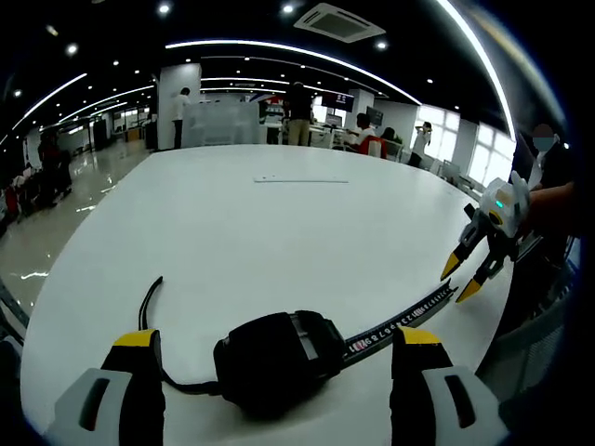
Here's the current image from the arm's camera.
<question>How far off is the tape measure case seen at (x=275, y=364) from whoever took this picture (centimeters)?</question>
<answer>The tape measure case seen at (x=275, y=364) appears at a camera distance of 8.2 centimeters.</answer>
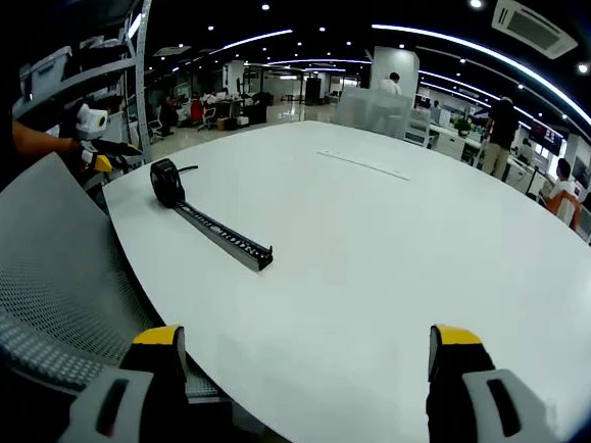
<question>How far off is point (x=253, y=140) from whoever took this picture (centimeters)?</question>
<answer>Point (x=253, y=140) appears at a camera distance of 76.9 centimeters.</answer>
